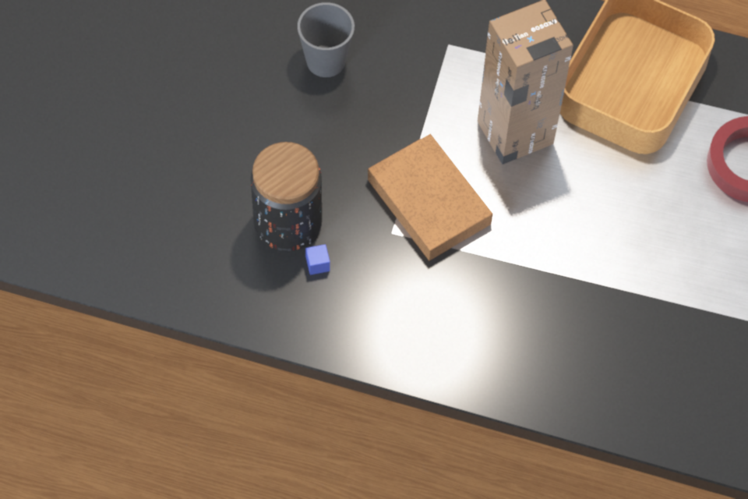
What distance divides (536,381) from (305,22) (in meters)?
0.53

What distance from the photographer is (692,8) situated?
3454 mm

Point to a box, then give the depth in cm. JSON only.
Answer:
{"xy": [523, 81], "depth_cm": 223.4}

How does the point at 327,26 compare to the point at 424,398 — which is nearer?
the point at 424,398

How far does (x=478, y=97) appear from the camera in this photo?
2434 millimetres

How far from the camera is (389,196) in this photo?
2337mm

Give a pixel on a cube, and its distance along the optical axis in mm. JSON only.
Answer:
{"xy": [318, 259], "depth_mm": 2300}

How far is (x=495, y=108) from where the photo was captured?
2.33 metres

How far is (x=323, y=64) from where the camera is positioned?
2.41 metres

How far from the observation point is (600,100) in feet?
7.98

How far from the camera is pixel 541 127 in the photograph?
7.717 ft

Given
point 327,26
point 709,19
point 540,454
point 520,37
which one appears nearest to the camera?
point 520,37

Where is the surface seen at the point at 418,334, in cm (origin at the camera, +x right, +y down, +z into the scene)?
(5.2, 9.9, 228.4)

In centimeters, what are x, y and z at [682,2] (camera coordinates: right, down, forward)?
(53.9, -43.1, 345.9)

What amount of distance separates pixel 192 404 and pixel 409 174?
0.87 meters

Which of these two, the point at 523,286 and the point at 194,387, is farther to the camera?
the point at 194,387

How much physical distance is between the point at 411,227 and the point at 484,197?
0.348 feet

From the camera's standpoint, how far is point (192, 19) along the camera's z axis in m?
2.48

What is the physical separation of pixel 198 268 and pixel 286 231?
4.68 inches
